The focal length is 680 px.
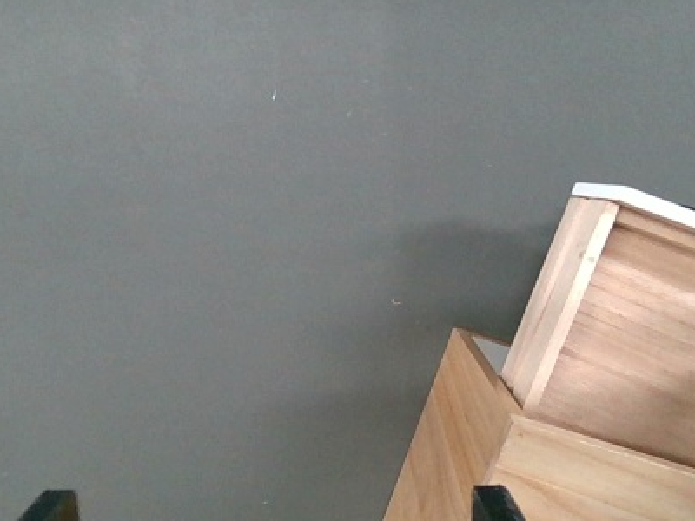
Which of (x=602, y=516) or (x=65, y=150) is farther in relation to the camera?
(x=65, y=150)

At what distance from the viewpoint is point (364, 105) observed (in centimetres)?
56.9

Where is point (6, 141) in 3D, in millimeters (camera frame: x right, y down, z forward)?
(-295, -103, 571)

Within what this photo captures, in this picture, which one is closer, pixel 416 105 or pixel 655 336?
pixel 655 336

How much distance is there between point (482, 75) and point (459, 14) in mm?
52

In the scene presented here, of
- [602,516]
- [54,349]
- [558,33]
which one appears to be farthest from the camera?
[54,349]

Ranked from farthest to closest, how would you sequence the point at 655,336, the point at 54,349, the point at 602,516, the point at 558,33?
the point at 54,349
the point at 558,33
the point at 655,336
the point at 602,516

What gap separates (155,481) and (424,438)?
0.859ft

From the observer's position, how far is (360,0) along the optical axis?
1.820ft

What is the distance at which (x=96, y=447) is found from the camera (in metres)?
0.622

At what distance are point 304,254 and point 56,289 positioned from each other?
0.227m

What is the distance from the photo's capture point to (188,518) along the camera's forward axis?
0.636 m

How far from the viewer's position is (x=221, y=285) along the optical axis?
1.952 ft

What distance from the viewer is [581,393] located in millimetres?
470

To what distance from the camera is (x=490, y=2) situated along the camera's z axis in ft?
1.823

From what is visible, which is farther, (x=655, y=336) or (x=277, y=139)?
(x=277, y=139)

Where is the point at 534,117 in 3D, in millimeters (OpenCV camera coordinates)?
(156, -120, 572)

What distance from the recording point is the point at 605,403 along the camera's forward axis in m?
0.469

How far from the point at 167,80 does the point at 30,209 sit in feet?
0.547

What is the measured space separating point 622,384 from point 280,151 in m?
0.323

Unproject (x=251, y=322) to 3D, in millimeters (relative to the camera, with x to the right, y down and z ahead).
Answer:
(-87, 55, 601)

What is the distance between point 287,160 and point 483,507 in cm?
46.5

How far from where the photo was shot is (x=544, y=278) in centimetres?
46.9
